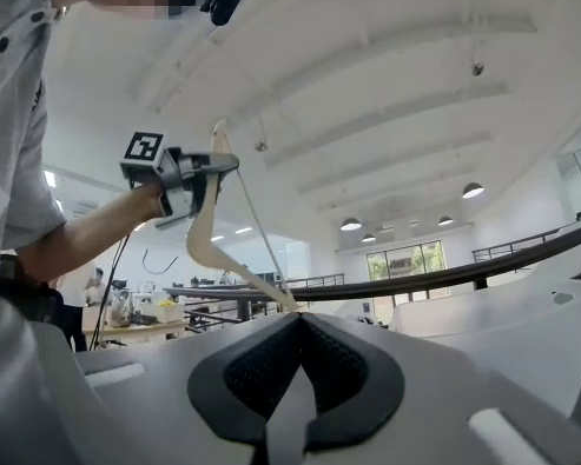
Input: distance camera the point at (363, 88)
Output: 2.21 meters
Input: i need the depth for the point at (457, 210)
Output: 5.06 meters
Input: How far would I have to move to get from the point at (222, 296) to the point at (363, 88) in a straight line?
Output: 3.39 meters
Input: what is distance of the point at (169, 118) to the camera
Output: 2.21 meters
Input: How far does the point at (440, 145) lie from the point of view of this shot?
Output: 3.17 meters
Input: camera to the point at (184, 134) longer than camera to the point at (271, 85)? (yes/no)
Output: Yes
